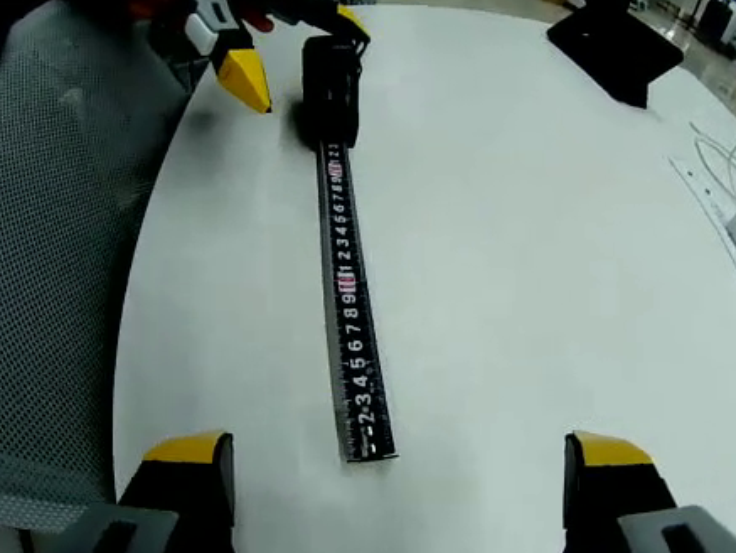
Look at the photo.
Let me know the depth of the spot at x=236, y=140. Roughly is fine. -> Looks like 30 centimeters.
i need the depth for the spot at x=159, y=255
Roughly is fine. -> The camera is 24 centimeters from the spot at x=159, y=255.
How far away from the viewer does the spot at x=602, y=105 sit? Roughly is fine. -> Looks like 37 centimeters.
